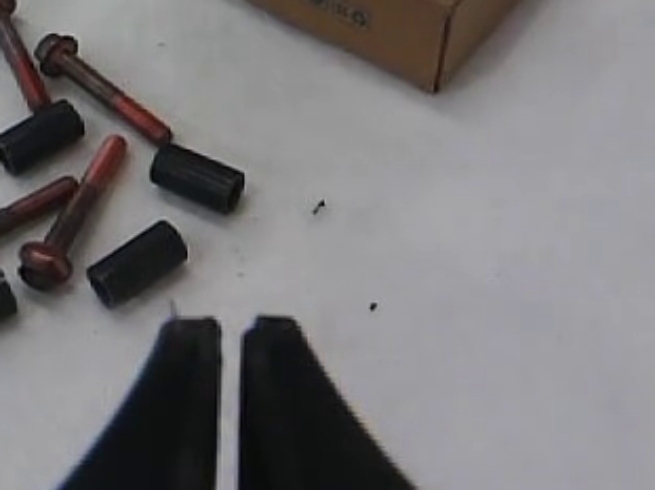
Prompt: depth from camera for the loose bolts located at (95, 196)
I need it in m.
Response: 0.386

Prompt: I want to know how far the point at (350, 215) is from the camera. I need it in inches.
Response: 15.5

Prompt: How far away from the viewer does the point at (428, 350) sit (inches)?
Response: 14.3

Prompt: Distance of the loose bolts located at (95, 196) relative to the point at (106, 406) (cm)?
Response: 8.5

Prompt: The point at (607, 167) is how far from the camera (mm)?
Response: 417

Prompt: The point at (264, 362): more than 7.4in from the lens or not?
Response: nope

